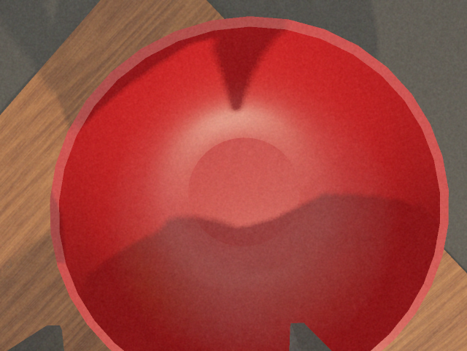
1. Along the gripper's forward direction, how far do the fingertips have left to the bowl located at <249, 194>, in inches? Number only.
3.0
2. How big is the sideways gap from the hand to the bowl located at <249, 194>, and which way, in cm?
2.5 right
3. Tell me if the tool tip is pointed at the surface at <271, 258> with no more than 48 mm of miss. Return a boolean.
True
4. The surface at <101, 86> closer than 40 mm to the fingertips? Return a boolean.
False
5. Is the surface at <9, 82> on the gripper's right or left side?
left
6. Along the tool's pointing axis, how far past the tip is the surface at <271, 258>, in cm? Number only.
7.3
